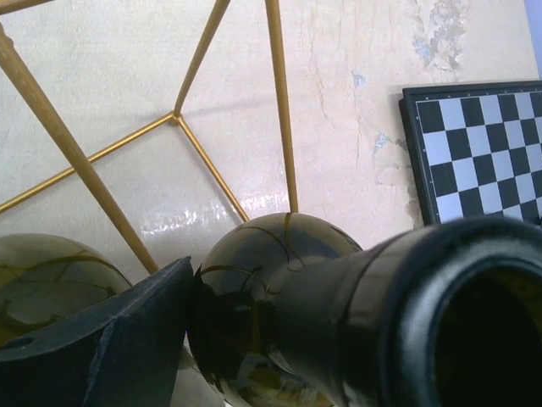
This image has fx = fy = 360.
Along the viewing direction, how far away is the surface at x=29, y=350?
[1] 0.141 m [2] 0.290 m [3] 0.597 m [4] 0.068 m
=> 4
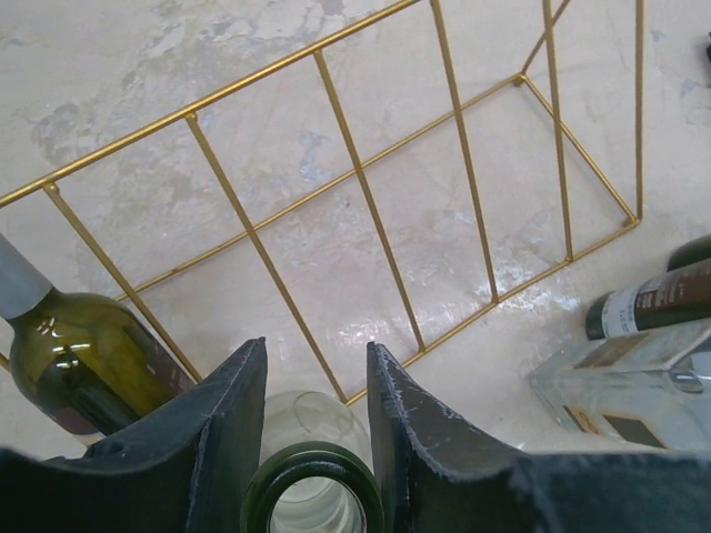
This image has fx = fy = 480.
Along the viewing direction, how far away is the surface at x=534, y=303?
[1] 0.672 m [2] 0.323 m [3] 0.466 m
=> 3
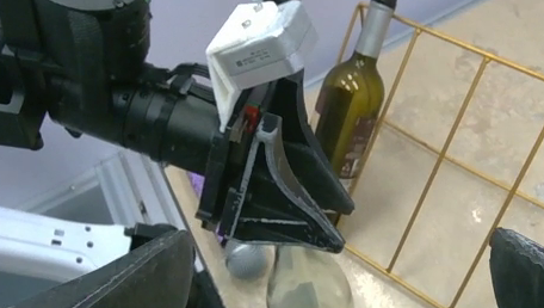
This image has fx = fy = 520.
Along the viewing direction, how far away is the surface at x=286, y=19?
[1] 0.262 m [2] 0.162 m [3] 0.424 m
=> 1
